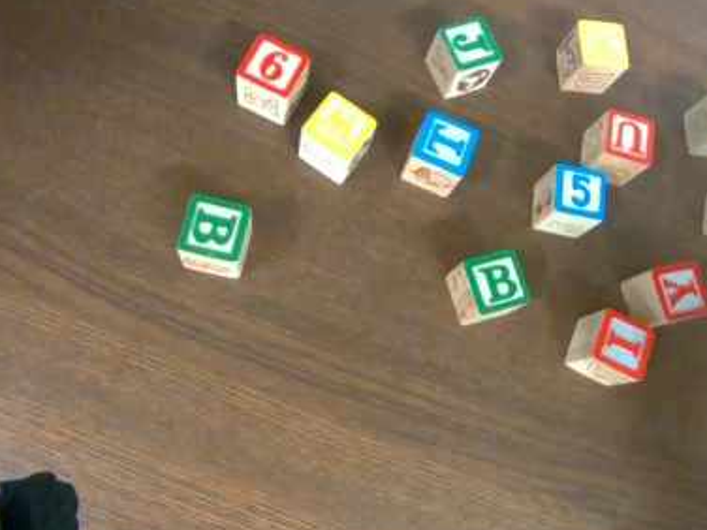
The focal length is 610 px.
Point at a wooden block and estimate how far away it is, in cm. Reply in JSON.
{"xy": [215, 233], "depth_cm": 29.7}
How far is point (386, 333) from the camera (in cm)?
33.2
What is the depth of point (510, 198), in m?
0.366
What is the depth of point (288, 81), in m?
0.324
